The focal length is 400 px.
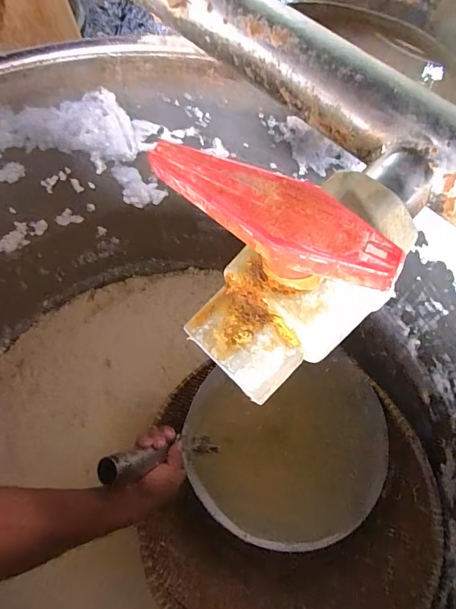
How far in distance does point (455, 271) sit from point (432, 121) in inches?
8.46

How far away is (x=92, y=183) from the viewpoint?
0.578 m

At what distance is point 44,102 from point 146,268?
1.296 ft

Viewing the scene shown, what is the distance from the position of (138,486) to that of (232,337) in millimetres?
383

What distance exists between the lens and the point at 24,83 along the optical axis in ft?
1.392

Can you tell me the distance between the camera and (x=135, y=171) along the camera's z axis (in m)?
0.574

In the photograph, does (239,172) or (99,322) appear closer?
(239,172)

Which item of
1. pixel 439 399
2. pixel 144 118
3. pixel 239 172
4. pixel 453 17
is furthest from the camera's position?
pixel 453 17

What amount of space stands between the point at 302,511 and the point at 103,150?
595 mm

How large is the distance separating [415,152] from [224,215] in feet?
0.523

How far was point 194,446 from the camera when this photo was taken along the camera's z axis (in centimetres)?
62.6

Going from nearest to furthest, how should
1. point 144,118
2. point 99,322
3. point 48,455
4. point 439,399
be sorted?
point 144,118 < point 439,399 < point 48,455 < point 99,322

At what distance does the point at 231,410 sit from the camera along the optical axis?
65.2 centimetres

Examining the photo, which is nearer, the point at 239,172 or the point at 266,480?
the point at 239,172

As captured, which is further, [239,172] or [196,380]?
[196,380]

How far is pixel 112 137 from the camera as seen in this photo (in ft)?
1.690

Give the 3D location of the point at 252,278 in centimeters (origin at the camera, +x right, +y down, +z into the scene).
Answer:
(1.5, -1.6, 24.1)

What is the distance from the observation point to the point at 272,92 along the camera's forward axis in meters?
0.332

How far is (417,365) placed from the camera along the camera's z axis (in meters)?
0.568

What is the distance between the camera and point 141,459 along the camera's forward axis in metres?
0.540

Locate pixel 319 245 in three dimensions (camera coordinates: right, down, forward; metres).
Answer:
(0.041, -0.027, 0.181)

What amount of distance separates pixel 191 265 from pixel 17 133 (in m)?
0.417

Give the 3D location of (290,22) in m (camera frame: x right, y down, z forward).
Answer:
(0.048, -0.219, 0.310)
